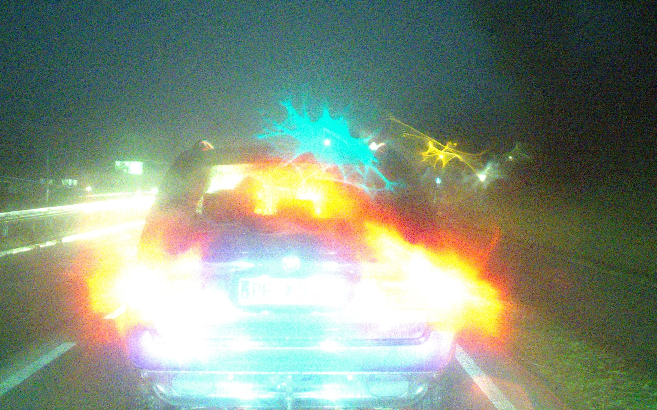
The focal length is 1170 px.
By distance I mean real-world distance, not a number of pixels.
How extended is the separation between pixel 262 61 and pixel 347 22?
46 centimetres

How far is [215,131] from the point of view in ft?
19.2

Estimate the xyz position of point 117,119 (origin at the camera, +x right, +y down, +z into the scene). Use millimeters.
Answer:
(-1033, -401, 5802)

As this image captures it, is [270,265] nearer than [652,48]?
Yes

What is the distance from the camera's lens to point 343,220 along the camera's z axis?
19.2 ft

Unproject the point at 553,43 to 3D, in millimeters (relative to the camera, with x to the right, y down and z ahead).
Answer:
(7680, -5298, 39568)

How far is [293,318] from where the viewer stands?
19.2 ft

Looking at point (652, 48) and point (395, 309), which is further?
point (652, 48)

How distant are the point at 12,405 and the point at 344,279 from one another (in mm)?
3506

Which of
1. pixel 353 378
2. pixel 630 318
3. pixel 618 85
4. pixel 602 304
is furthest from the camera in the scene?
pixel 618 85

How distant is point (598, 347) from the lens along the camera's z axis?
389 inches

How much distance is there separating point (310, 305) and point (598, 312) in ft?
26.8

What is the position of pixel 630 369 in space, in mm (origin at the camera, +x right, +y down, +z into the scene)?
(2288, 1263, 8817)

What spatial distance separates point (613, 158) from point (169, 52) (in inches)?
1142

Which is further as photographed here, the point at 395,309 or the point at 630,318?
the point at 630,318

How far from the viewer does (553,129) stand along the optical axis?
40.8m

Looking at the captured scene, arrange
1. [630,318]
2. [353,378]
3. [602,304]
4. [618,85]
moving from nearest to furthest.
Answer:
[353,378]
[630,318]
[602,304]
[618,85]

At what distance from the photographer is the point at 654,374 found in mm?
8596

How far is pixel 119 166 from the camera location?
19.2 feet

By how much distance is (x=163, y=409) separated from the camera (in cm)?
596

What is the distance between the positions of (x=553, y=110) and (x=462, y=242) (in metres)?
35.8

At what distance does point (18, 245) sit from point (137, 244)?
18716 mm

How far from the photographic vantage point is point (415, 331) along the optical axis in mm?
5858
